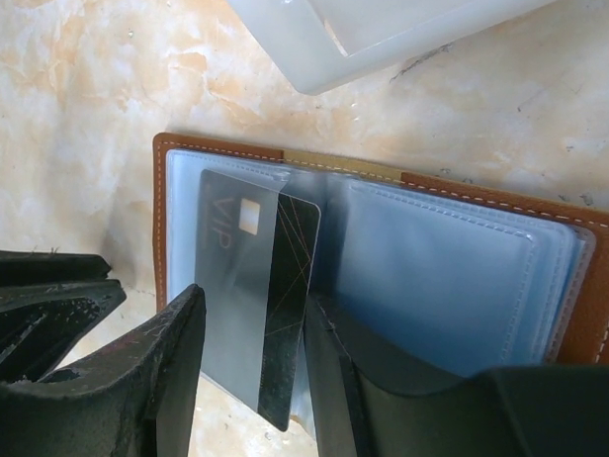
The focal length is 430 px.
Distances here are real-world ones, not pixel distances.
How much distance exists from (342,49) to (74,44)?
0.154 m

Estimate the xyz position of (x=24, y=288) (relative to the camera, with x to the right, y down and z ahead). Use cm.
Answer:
(-11.0, 2.4, 15.8)

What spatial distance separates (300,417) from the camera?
0.162 metres

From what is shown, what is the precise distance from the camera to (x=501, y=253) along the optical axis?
4.16 inches

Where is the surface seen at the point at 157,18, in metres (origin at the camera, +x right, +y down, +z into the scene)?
(-0.058, -0.082, 0.163)

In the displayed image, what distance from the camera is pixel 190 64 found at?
6.31 inches

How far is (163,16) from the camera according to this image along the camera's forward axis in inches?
6.34

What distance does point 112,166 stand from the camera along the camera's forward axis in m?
0.192

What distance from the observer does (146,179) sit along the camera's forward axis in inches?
7.22

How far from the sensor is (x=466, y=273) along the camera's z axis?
0.111 meters

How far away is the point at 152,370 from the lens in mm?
79

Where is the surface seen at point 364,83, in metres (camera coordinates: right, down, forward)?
(0.018, -0.044, 0.131)

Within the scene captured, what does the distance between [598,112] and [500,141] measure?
0.021 m

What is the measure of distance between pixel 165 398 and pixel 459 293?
0.247ft

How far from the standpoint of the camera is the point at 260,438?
0.183 m

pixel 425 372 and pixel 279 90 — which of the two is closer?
pixel 425 372

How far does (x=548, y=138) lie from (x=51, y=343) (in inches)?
7.56

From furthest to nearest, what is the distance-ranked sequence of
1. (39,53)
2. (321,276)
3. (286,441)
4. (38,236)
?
(38,236) > (39,53) > (286,441) > (321,276)

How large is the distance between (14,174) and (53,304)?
4.52 inches

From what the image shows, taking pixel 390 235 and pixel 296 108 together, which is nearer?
pixel 390 235

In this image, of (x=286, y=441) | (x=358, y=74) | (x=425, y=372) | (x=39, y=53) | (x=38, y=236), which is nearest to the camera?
(x=425, y=372)

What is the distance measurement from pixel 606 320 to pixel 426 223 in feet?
0.155

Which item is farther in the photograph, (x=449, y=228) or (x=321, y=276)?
(x=321, y=276)
